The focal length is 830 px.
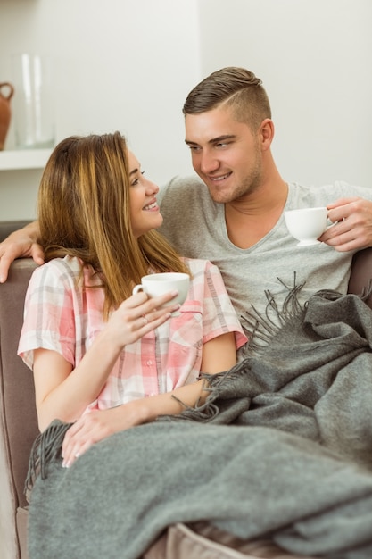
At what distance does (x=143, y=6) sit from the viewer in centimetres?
258

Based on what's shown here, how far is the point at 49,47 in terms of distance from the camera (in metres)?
2.56

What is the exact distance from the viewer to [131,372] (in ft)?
5.57

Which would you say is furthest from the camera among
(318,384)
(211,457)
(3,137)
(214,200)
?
(3,137)

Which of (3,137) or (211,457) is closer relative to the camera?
(211,457)

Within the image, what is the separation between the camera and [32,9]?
2.55 meters

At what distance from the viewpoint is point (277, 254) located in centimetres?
197

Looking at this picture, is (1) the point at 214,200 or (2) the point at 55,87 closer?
(1) the point at 214,200

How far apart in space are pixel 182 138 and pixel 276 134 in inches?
12.5

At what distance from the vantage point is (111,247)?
68.6 inches

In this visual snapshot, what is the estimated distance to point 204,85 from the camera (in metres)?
2.02

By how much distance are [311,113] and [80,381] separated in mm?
1527

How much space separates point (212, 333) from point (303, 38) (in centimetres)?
132

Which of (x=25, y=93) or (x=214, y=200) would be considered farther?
(x=25, y=93)

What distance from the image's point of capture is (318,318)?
5.89ft

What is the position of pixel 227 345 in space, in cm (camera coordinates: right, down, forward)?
(9, 14, 179)

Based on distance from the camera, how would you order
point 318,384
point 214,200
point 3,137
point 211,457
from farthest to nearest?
point 3,137, point 214,200, point 318,384, point 211,457

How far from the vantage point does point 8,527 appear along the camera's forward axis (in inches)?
67.1

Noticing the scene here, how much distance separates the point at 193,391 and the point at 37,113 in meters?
1.18

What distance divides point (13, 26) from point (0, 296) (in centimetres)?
120

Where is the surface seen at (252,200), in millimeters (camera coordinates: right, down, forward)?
(165, -197, 2061)

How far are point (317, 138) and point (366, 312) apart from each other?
1.11 meters

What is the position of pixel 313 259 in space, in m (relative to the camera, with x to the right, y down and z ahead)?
(0.30, -0.05, 1.97)
